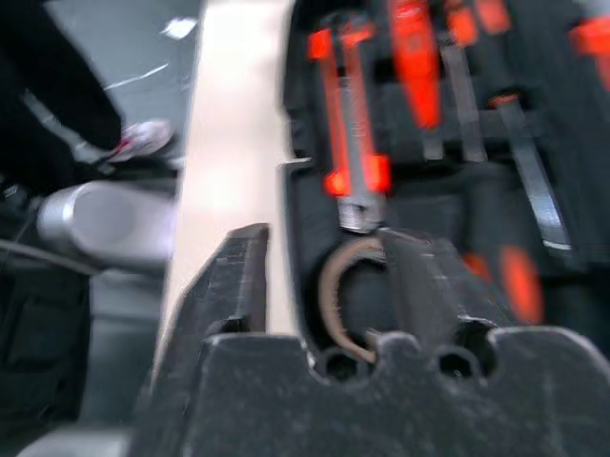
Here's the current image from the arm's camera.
Which object has the greater depth, the surface at column 290, row 178 or the surface at column 324, row 44?
surface at column 324, row 44
Of the two, the surface at column 418, row 234 and the surface at column 456, row 332, which is closest to the camera?
surface at column 456, row 332
Estimate depth: the surface at column 440, row 68. I need it in centimeters.
21.1
How far from the surface at column 290, row 178 is the surface at column 437, row 109, in centimeters?
8.6
Estimate how far from the lens the surface at column 437, row 109 is. I need it in centimeters.
20.0
